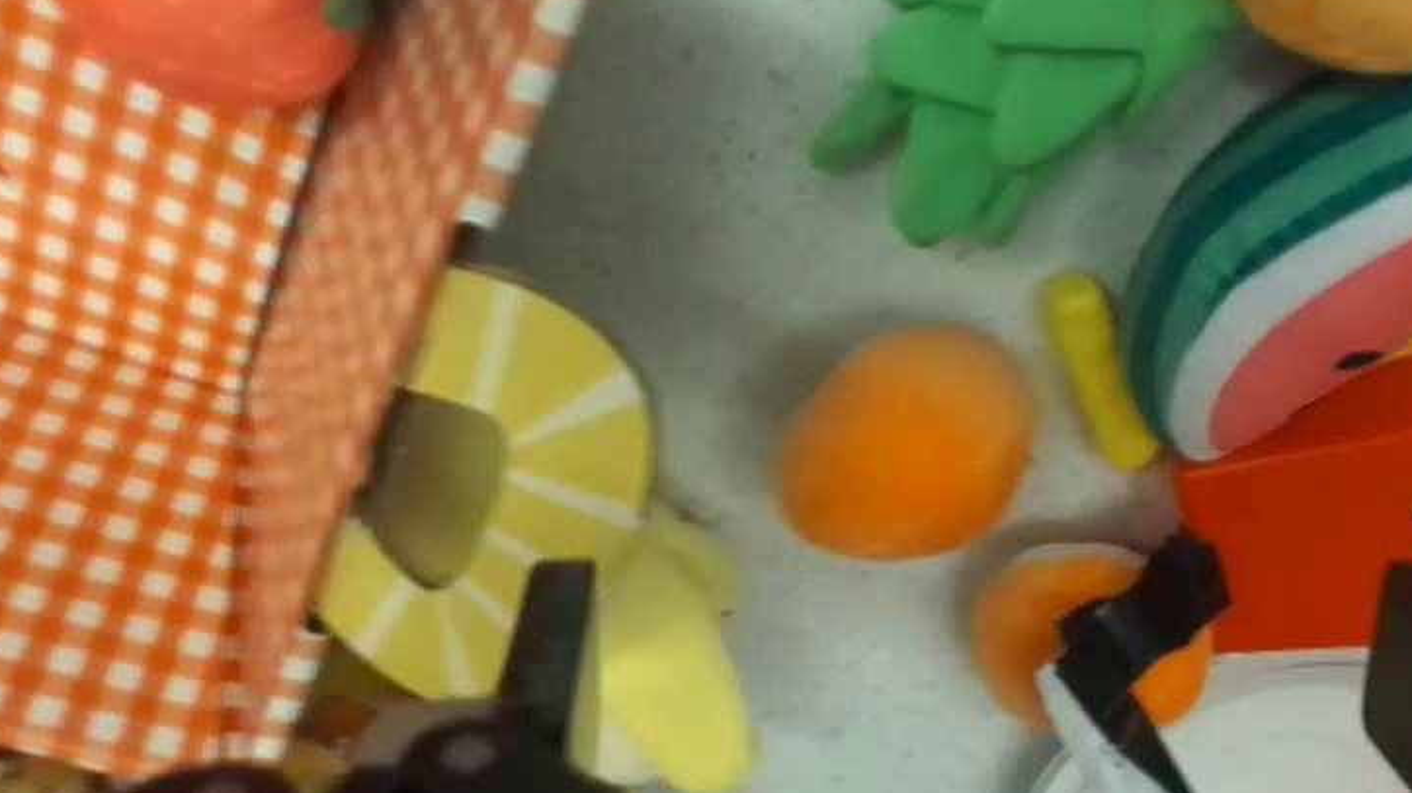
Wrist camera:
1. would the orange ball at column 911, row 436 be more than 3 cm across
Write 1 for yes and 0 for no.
1
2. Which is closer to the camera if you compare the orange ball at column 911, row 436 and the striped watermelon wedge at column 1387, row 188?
the striped watermelon wedge
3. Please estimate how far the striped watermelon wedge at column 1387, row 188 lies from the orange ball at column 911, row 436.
9.9 cm
